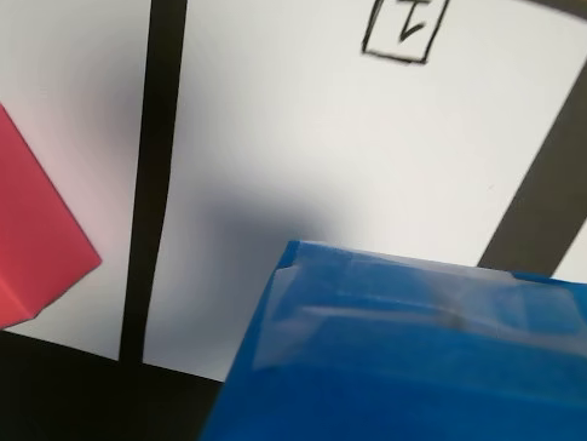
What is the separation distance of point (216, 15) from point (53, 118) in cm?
6.7

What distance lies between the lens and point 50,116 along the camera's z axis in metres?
0.149

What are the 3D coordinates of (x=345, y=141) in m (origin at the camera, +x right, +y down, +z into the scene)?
(0.019, -0.028, 0.157)

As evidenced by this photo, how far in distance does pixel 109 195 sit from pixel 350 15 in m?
0.106

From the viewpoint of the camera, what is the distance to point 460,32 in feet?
0.472

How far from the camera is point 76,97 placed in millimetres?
147

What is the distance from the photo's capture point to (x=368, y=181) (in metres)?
0.165

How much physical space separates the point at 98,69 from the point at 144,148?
28 millimetres

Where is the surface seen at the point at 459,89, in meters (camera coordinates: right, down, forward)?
(0.055, -0.043, 0.151)

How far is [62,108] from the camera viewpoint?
0.148 meters

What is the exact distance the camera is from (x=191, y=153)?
157 millimetres

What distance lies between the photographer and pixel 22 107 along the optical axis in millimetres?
146

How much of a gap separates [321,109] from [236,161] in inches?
1.41

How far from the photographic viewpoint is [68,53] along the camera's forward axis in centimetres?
14.1

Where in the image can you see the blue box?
(437, 399)
